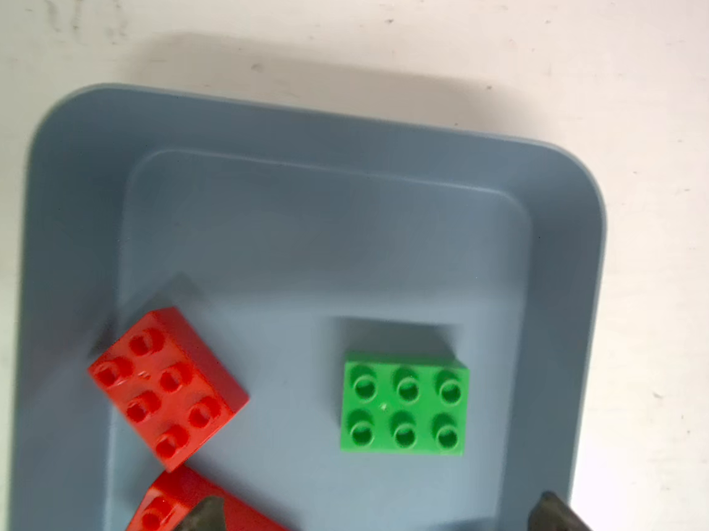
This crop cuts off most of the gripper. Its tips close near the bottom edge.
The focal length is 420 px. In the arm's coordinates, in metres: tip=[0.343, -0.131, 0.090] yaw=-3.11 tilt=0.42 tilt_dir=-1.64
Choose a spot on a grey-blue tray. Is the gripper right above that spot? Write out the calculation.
Grey-blue tray: at (325, 234)
Going straight down, the gripper lands at: (375, 411)
Gap right in the picture ≈ -0.021 m
Gap up in the picture ≈ 0.064 m
Picture right, in the arm's axes = (cos(yaw), sin(yaw)) = (cos(-3.11), sin(-3.11)) = (-1.000, -0.032)
Picture up, in the arm's axes = (-sin(yaw), cos(yaw)) = (0.032, -1.000)
Move = gap right × picture right + gap up × picture up = -0.021 × (-1.000, -0.032) + 0.064 × (0.032, -1.000) = (0.023, -0.063) m
Target = tip + move = (0.343, -0.131) + (0.023, -0.063) = (0.366, -0.194) m
Distance to move = √(0.023² + (-0.063)²) = 0.067 m
Lined up (within 0.02 m)? 0.067 ≥ 0.02, so no
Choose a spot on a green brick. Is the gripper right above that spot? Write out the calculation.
Green brick: at (403, 407)
Going straight down, the gripper lands at: (375, 411)
Gap right in the picture ≈ 0.010 m
Gap up in the picture ≈ 0.002 m
Picture right, in the arm's axes = (cos(yaw), sin(yaw)) = (cos(-3.11), sin(-3.11)) = (-1.000, -0.032)
Picture up, in the arm's axes = (-sin(yaw), cos(yaw)) = (0.032, -1.000)
Move = gap right × picture right + gap up × picture up = 0.010 × (-1.000, -0.032) + 0.002 × (0.032, -1.000) = (-0.010, -0.002) m
Target = tip + move = (0.343, -0.131) + (-0.010, -0.002) = (0.333, -0.133) m
Distance to move = √((-0.010)² + (-0.002)²) = 0.010 m
Lined up (within 0.02 m)? 0.010 < 0.02, so yes
